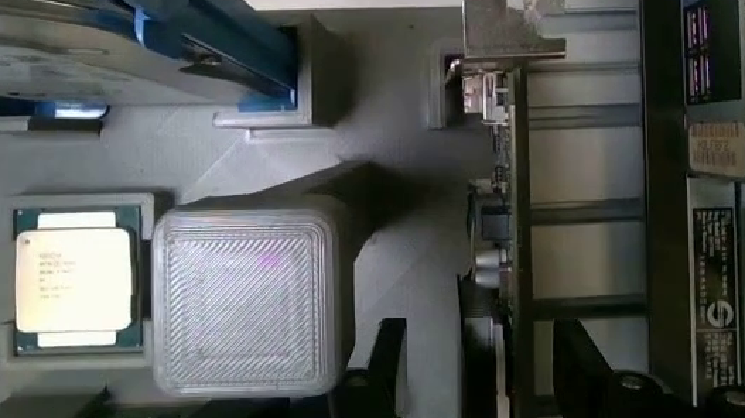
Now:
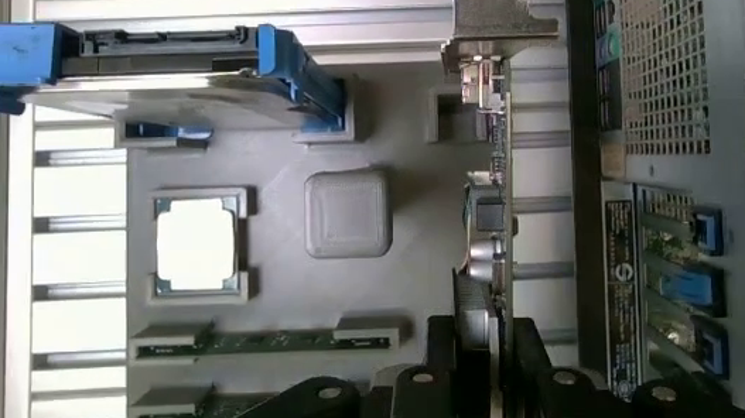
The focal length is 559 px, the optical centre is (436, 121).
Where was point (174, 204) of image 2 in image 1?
[43, 217]
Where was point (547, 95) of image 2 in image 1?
[605, 51]
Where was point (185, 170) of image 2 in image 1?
[66, 165]
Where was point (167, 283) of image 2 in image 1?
[32, 337]
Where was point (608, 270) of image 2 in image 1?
[697, 310]
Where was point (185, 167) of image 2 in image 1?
[66, 161]
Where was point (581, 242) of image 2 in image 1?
[658, 269]
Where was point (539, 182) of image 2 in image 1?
[590, 180]
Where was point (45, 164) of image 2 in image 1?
out of view
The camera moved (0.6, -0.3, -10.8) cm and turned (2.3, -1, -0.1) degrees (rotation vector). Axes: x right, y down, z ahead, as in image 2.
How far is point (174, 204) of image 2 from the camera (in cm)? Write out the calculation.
Match in image 1: (43, 217)
Lens distortion: small
Corrected for the turn = (43, 217) rotated by (-2.3, 1, 0.1) degrees = (54, 238)
Parallax in x = 54 − 174 = -120 px
Pixels from centre = 54 − 436 = -382 px
Depth = (focal length × move right − pixels from centre × move ahead) / parallax = (559 × 0.6 − (-382) × (-10.8)) / (-120) = (335.4 − 4125.6) / (-120) = -3790.2 / (-120) = 31.6 cm
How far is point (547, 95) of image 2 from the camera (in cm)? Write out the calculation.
Match in image 1: (605, 51)
Lens distortion: small
Corrected for the turn = (605, 51) rotated by (-2.3, 1, 0.1) degrees = (615, 74)
Parallax in x = 615 − 547 = 68 px
Pixels from centre = 615 − 436 = 179 px
Depth = (focal length × move right − pixels from centre × move ahead) / parallax = (559 × 0.6 − 179 × (-10.8)) / 68 = (335.4 − (-1933.2)) / 68 = 2268.6 / 68 = 33.4 cm
